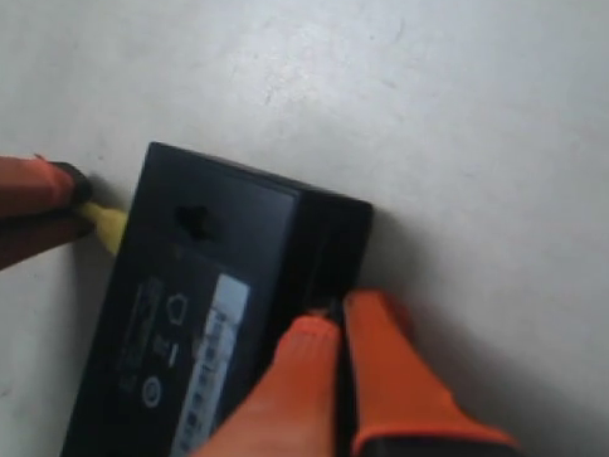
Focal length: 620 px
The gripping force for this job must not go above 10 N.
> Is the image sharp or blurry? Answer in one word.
Blurry
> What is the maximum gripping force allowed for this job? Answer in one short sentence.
The maximum gripping force allowed is 10 N.
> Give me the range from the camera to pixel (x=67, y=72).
roughly 220 millimeters
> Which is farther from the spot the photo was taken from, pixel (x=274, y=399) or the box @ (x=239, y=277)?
the box @ (x=239, y=277)
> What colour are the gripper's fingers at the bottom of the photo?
The gripper's fingers are orange.
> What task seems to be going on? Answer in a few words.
Handling a small electronic device
